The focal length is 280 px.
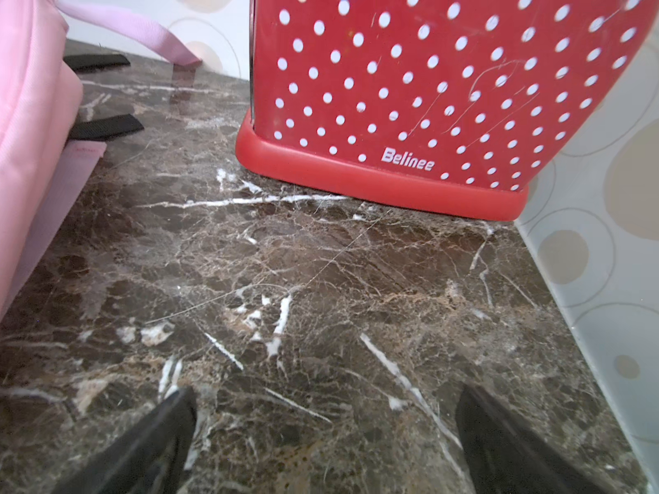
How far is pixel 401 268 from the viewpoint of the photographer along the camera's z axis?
0.229 metres

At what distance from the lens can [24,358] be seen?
0.458 feet

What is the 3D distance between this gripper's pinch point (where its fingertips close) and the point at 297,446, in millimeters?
69

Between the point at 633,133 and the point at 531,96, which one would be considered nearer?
the point at 531,96

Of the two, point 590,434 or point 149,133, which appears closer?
point 590,434

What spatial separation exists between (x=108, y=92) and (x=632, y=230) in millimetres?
523

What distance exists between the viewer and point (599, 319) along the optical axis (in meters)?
0.275

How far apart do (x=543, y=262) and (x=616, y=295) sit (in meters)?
0.081

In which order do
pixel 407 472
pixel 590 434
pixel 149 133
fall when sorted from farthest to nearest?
1. pixel 149 133
2. pixel 590 434
3. pixel 407 472

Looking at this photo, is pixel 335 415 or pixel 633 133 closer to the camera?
pixel 335 415

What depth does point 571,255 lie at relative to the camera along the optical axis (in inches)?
12.16

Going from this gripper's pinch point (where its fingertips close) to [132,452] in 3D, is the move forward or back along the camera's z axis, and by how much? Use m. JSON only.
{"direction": "back", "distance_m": 0.029}

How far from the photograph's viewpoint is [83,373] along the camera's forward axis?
14.2 centimetres

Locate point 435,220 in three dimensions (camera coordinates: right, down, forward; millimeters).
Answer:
(104, -24, 273)

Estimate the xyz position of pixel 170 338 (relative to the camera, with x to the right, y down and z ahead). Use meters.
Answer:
(-0.092, 0.050, 0.160)

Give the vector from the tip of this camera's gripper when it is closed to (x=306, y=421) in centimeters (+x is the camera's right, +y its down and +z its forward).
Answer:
(-1.2, 3.8, 5.6)

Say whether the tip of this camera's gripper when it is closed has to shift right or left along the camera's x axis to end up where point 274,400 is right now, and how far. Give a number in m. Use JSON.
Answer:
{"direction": "left", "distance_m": 0.030}

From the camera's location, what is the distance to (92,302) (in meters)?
0.162

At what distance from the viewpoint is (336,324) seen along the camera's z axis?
0.187 metres

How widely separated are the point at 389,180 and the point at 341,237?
2.41 inches

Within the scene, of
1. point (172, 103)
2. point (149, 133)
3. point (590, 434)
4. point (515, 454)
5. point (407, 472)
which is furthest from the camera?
point (172, 103)

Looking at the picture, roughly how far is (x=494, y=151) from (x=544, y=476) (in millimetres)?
214

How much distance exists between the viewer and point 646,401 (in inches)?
9.23

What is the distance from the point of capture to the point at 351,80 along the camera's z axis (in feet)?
0.599

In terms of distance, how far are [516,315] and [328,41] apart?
23.5cm

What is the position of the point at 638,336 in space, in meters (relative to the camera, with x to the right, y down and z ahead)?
(0.270, 0.073, 0.244)

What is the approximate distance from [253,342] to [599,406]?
0.242 metres
